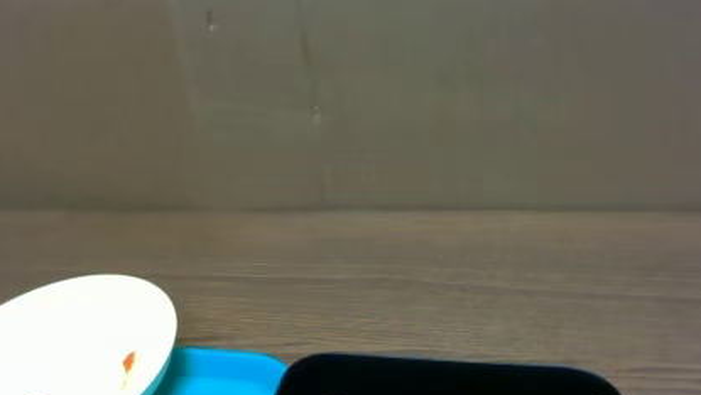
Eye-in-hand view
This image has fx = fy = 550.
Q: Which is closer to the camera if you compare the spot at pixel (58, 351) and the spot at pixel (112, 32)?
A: the spot at pixel (58, 351)
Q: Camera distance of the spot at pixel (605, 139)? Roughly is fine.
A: 57 cm
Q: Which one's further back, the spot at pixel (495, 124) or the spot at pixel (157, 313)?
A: the spot at pixel (495, 124)
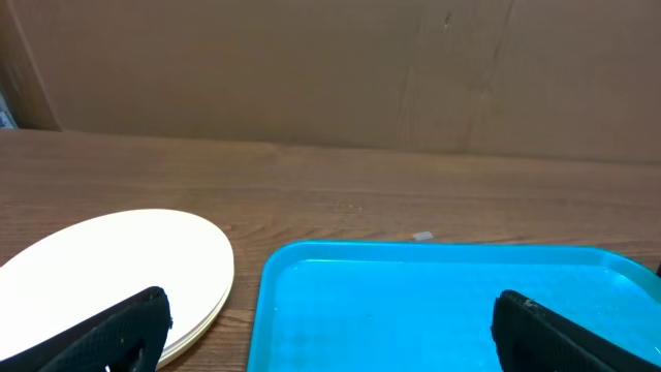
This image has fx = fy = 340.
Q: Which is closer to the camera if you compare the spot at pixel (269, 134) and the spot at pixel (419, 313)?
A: the spot at pixel (419, 313)
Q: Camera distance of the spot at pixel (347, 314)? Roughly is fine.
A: 29 cm
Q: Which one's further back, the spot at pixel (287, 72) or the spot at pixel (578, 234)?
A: the spot at pixel (287, 72)
